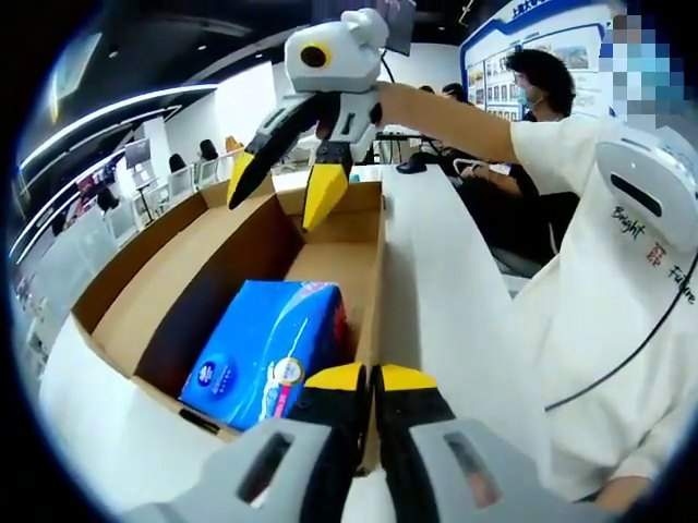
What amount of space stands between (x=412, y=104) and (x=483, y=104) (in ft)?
12.01

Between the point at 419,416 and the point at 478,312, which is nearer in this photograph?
the point at 419,416

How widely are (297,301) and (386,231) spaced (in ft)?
0.77

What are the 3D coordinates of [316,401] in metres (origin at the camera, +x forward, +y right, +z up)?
(0.076, -0.018, -0.053)

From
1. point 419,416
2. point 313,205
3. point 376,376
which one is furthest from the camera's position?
point 313,205

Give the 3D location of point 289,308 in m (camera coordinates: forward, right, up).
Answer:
(0.169, -0.058, -0.033)

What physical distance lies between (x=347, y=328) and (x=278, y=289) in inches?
2.96

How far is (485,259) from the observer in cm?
29.3

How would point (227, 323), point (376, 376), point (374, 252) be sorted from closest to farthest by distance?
point (376, 376), point (227, 323), point (374, 252)

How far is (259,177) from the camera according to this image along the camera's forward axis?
17.8 centimetres

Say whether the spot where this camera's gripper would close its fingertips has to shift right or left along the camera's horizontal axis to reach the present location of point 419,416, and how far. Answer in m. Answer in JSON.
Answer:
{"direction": "right", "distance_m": 0.021}

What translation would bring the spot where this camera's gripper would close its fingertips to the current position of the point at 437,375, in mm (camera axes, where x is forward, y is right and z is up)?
(51, 66, -45)

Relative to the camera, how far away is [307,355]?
139mm

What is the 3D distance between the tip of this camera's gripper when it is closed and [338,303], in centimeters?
7.0

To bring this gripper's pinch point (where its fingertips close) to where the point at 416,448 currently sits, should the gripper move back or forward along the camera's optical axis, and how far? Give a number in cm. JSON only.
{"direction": "back", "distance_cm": 7.6}

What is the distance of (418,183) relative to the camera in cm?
55.9

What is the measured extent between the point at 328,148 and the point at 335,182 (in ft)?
0.09

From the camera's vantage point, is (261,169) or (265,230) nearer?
(261,169)

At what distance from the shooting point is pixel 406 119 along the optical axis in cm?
24.2

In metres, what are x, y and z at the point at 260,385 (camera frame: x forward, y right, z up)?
(0.118, -0.065, -0.074)

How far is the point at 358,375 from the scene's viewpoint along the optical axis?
3.79 inches

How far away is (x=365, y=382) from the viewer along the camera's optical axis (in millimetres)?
98

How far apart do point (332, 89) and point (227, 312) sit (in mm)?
216

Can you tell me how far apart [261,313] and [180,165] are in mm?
3128

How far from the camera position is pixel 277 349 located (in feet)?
0.46

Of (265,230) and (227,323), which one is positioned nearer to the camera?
(227,323)

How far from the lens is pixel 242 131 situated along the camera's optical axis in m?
3.66
